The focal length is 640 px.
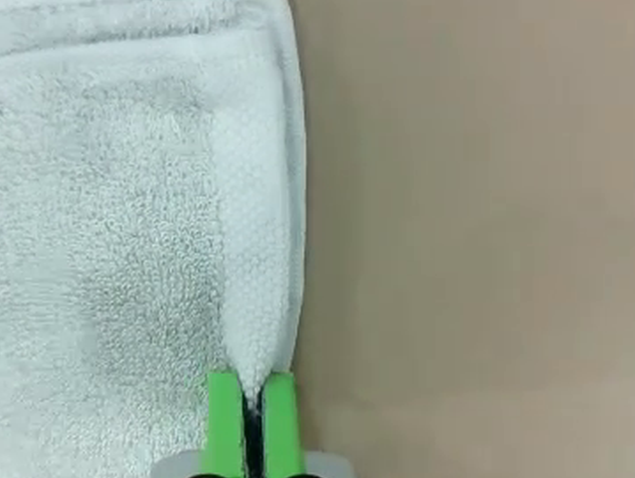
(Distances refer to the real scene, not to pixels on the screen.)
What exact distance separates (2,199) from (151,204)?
0.040 meters

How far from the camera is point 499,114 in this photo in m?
0.151

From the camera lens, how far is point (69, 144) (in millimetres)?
146

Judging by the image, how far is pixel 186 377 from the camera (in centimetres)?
14.6

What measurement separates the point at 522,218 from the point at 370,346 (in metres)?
0.050

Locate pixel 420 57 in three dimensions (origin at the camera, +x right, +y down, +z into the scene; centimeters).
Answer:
(2.5, -4.3, 14.9)

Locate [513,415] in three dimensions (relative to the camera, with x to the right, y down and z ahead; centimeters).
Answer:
(5.4, 4.7, 16.6)

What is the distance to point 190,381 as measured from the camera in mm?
146

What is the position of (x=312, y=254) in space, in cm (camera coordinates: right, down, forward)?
(-0.1, 0.4, 15.7)

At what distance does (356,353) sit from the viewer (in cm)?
16.2

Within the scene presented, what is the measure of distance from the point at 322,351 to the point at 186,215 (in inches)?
1.92

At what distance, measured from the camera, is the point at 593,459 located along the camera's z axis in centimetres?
16.9

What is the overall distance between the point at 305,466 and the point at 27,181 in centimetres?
9.6

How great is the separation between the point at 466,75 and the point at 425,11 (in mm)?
18

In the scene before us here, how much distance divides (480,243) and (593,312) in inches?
1.51

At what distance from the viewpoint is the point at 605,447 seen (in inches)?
6.62

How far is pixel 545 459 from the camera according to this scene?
0.553 feet

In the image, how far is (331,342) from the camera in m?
0.161
